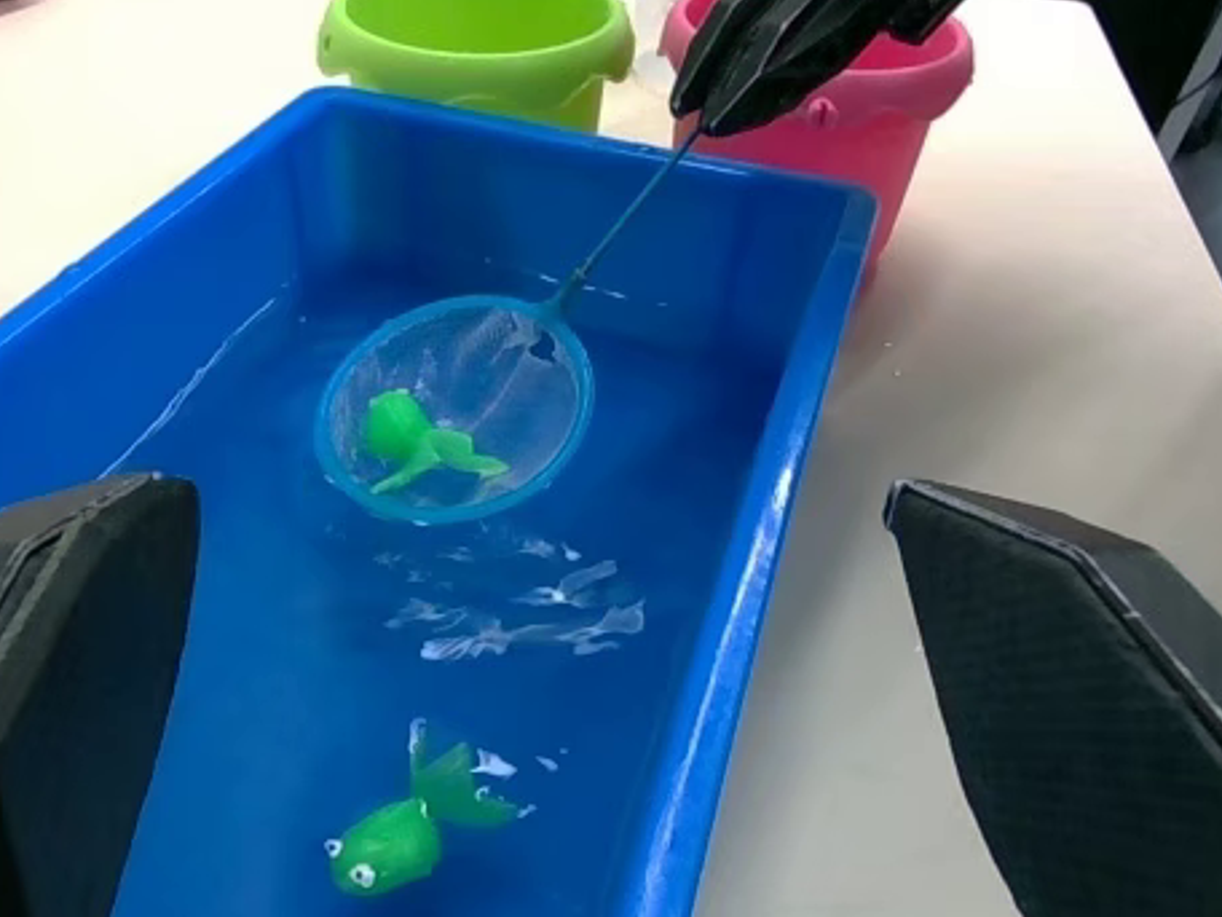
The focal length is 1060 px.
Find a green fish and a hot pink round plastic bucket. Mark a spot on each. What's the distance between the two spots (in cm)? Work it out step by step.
Green fish: at (389, 848), depth ≈ 21.3 cm
Hot pink round plastic bucket: at (858, 132), depth ≈ 32.1 cm
Offset in the image plane ≈ 22.2 cm
Depth offset = 32.1 - 21.3 = 10.8 cm
Distance = √(offset in the image plane² + depth offset²) = √(22.2² + 10.8²) = 24.7 cm
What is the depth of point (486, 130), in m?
0.334
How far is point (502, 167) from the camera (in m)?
0.340
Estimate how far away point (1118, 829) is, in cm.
6.9
